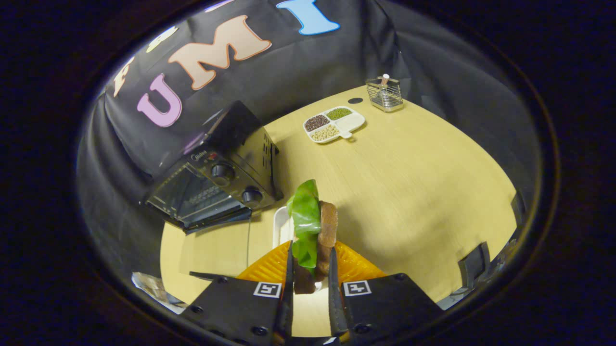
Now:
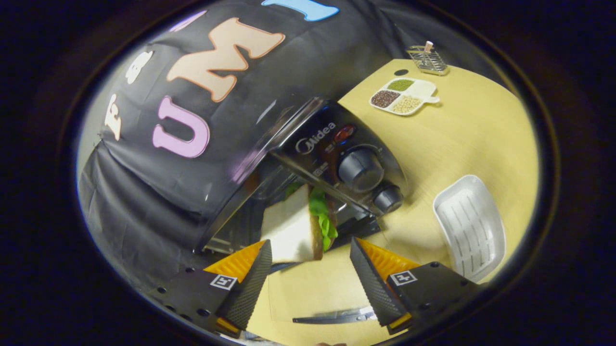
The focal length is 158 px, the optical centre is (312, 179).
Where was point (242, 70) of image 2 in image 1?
[223, 68]
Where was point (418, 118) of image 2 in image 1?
[326, 148]
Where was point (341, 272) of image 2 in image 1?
[223, 245]
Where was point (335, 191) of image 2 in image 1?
[212, 185]
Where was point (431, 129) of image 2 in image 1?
[327, 159]
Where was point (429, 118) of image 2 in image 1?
[334, 150]
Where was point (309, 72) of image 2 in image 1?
[276, 82]
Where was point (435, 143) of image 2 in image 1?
[320, 171]
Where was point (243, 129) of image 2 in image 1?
[206, 116]
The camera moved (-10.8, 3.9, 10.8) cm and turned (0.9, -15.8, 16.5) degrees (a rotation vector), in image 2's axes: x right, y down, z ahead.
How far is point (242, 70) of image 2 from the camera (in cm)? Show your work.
In image 1: (223, 68)
Lens distortion: too large to triangulate
Depth by eye ≈ 37.5 cm
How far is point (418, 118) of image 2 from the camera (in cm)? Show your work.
In image 1: (326, 148)
Lens distortion: too large to triangulate
Depth by eye ≈ 23.7 cm
